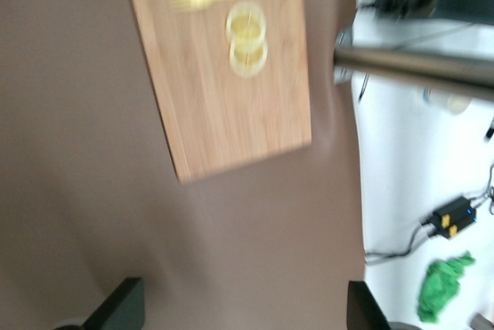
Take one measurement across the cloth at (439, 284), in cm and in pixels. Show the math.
Actual size ≈ 20.4 cm
Opposite edges: (421, 319), (455, 258)
Size in pixels = sqrt((455 - 421)^2 + (319 - 258)^2) = 70 px
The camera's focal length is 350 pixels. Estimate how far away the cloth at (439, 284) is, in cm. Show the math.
Distance from the camera = focal length * actual size / size in pixels = 350 * 20.4 / 70 = 102.0 cm
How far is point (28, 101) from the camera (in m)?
0.414
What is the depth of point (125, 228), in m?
0.527
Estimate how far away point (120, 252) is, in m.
0.536
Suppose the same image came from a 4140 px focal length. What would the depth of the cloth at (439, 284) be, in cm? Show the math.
Distance from the camera = focal length * actual size / size in pixels = 4140 * 20.4 / 70 = 1206.5 cm
